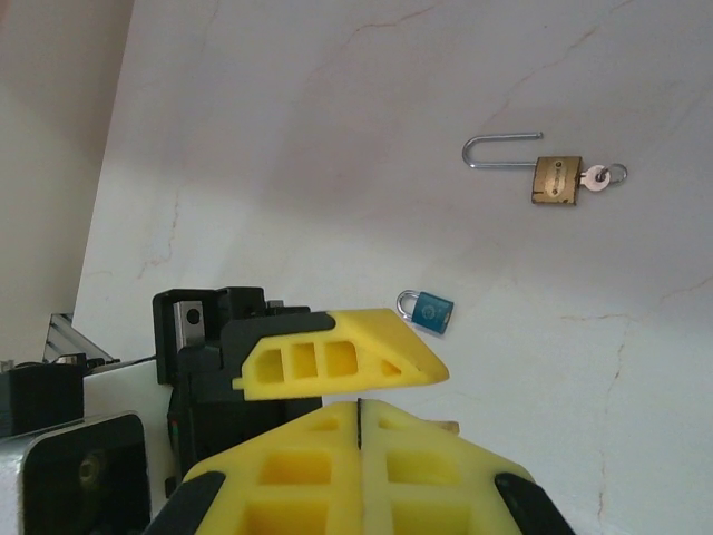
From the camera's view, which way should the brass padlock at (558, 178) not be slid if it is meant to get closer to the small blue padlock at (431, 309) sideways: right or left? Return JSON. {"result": "right"}
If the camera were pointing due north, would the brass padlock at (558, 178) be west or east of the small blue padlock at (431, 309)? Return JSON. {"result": "east"}
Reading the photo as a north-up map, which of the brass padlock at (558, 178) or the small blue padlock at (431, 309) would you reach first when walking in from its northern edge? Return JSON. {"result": "the brass padlock"}
